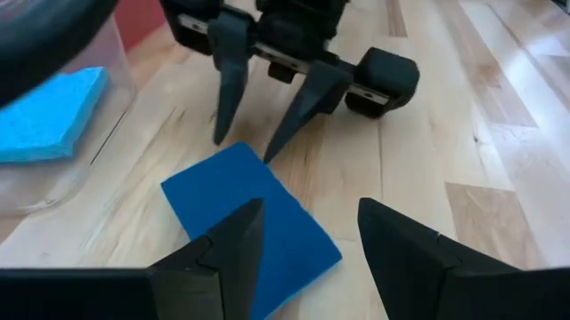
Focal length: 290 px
the sponge located at 289,230 distance from the spot at pixel 372,297 = 0.05 m
the sponge located at 289,230 observed depth = 0.16 m
depth at the spot at pixel 243,86 = 0.20 m
estimated depth of the spot at pixel 57,185 = 0.19 m
